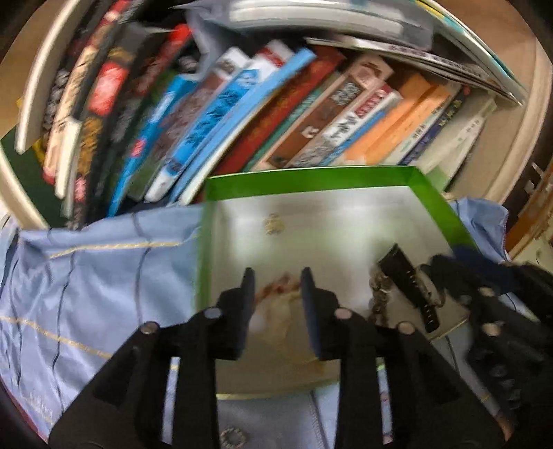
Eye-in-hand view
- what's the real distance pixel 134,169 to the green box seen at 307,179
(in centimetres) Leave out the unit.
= 19.6
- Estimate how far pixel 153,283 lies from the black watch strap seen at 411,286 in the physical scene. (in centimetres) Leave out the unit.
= 28.1
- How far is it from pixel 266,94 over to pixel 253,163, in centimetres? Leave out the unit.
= 8.6
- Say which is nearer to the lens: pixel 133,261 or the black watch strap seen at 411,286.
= black watch strap seen at 411,286
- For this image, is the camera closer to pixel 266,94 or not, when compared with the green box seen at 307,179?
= Yes
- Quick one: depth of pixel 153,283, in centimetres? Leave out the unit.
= 20.3
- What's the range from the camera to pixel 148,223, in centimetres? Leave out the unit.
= 22.5
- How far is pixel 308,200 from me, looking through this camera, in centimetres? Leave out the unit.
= 25.9
